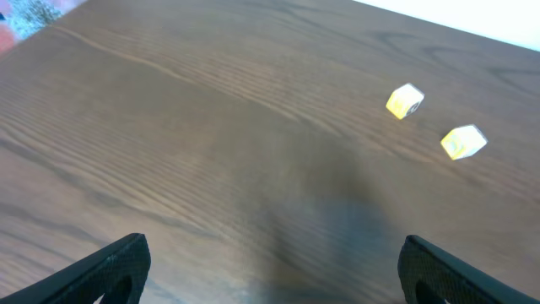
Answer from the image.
the block at (464, 140) left-right relation to gripper = right
forward reach from the fingertips to the block at (464, 140) (centimeters) = 23.2
